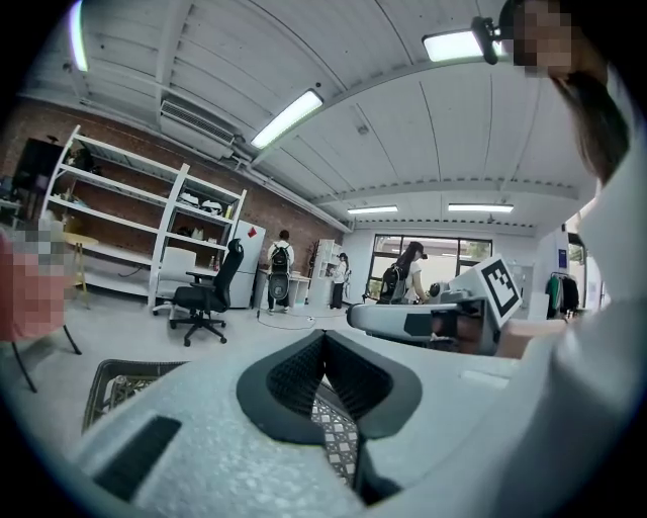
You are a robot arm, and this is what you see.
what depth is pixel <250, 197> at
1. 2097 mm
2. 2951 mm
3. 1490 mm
2.
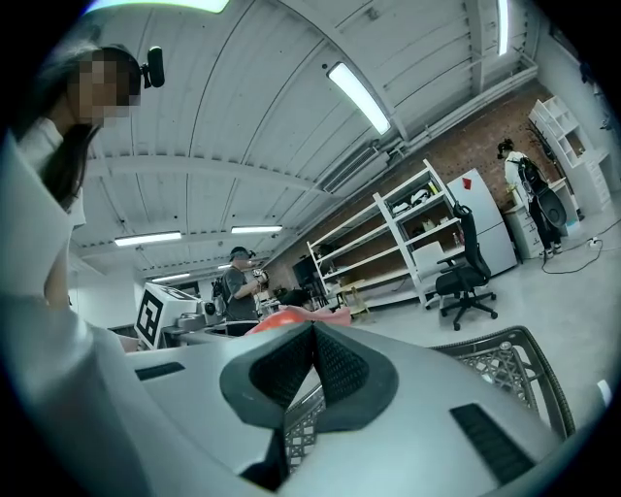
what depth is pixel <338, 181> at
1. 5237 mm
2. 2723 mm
2.
